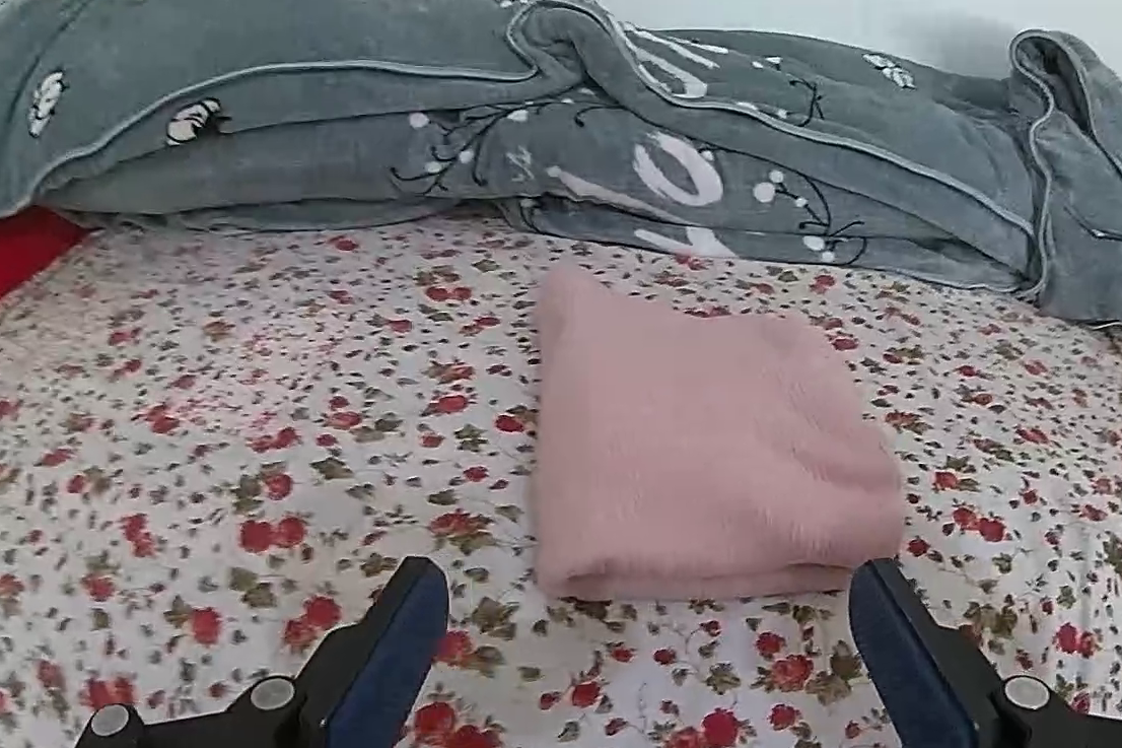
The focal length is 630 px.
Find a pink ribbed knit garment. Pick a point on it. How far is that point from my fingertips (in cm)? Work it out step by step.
Where the fingertips would meet: pixel (647, 567), depth ≈ 13.1 cm
Pink ribbed knit garment: pixel (711, 459), depth ≈ 31.5 cm
Ahead = object depth - fingertip depth = 31.5 - 13.1 = 18.4 cm
Right of the fingertips ≈ 3.2 cm
Down from the fingertips ≈ -0.7 cm
Straight-line distance = sqrt(ahead^2 + right^2 + down^2) = sqrt(18.4^2 + 3.2^2 + (-0.7)^2) = 18.7 cm
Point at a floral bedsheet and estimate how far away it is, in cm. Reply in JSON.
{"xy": [221, 435], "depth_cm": 34.6}
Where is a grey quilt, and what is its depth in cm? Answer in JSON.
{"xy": [278, 83], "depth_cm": 46.7}
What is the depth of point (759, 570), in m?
0.290
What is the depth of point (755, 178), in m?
0.606
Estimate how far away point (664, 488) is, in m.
0.297
